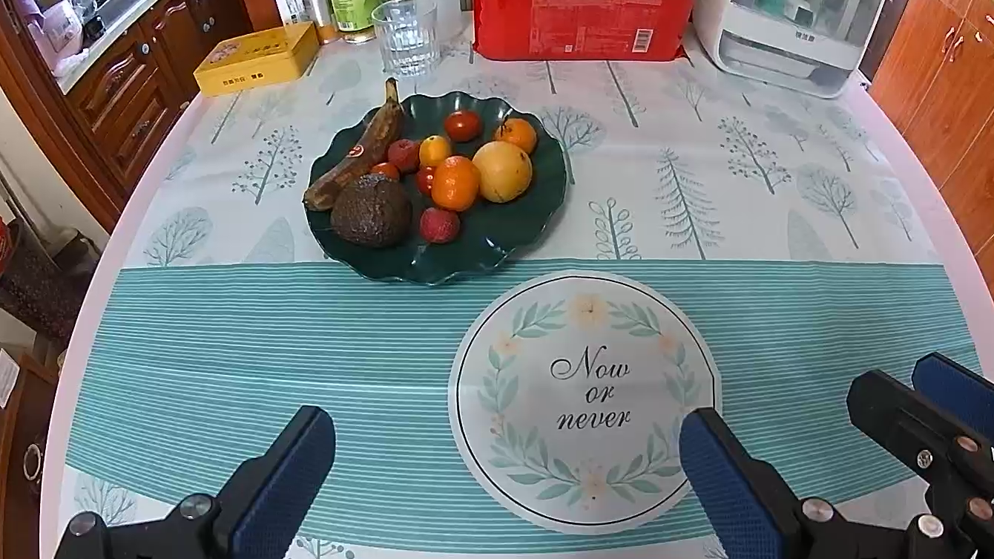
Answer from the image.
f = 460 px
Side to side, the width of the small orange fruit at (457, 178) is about 3.7 cm.
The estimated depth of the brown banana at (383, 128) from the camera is 41.3 cm.
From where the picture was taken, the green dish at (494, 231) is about 38.5 cm away.
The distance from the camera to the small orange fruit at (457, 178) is 35.7 cm.
